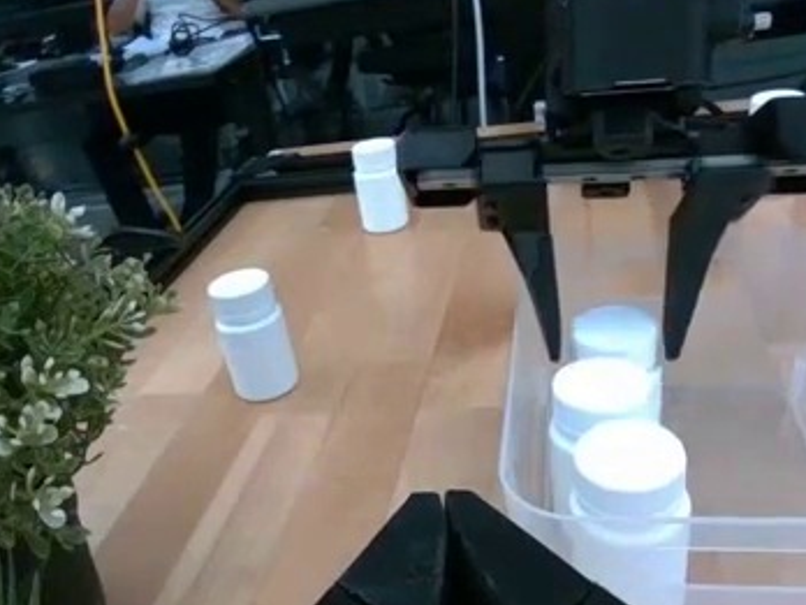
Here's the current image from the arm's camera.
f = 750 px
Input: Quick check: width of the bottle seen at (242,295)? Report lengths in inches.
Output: About 1.5 inches.
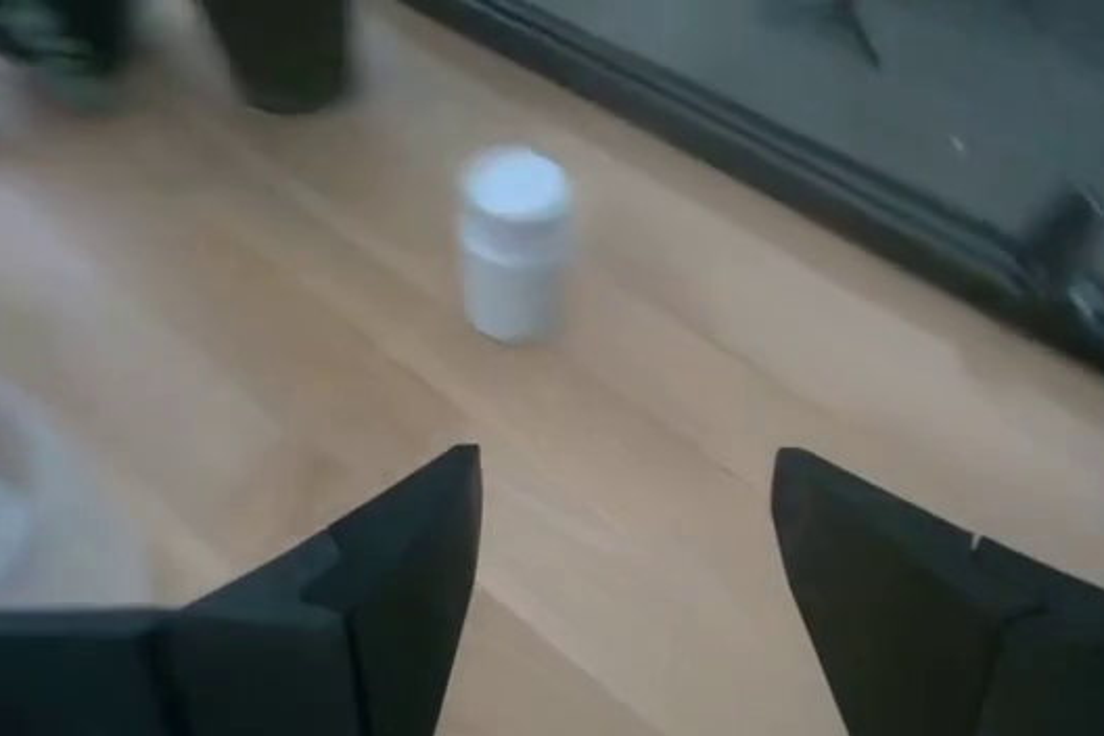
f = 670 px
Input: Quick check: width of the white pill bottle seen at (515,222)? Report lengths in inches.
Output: About 1.7 inches.
